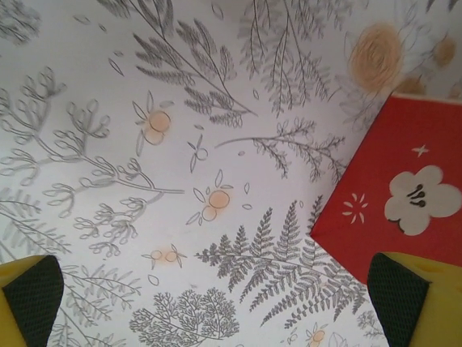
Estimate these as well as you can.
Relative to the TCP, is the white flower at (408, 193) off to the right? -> Yes.
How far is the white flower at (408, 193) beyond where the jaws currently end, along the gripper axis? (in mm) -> 72mm.
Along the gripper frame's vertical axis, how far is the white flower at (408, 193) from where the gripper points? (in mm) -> Down by 21mm.
